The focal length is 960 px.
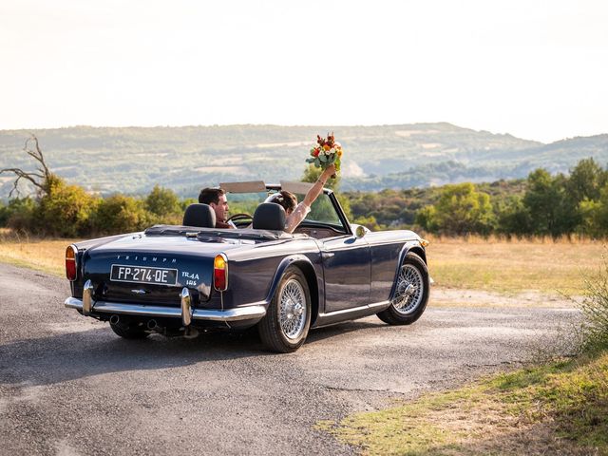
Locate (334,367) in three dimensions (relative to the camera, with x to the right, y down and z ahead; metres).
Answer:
(0.27, 1.20, 8.28)

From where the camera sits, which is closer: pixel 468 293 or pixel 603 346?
pixel 603 346

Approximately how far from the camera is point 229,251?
8.26 metres

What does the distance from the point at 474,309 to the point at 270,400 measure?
338 inches

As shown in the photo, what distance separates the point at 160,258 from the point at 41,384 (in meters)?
1.54

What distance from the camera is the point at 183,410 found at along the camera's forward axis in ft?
21.4

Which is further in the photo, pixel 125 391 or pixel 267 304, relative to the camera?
pixel 267 304

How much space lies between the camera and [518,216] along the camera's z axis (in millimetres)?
61875

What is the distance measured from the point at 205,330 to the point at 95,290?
109 cm

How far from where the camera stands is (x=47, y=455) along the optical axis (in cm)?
555

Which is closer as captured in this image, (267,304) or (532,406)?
(532,406)

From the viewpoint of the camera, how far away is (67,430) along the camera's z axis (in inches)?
238

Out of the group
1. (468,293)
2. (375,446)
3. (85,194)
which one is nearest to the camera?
(375,446)

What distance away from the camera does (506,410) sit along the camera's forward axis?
6.58 metres

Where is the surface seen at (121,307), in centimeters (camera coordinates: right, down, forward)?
(-161, 70, 845)

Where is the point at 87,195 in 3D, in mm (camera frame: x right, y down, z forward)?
(-13608, -2064, 60312)

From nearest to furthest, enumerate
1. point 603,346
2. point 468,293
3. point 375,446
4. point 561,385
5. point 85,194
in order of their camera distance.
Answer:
point 375,446 → point 561,385 → point 603,346 → point 468,293 → point 85,194

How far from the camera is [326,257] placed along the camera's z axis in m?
9.39

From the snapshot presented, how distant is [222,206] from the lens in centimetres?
1009

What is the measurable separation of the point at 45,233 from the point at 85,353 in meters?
51.2

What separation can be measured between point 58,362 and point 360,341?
3.13 metres

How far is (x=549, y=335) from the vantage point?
1045 cm

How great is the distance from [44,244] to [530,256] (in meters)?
25.3
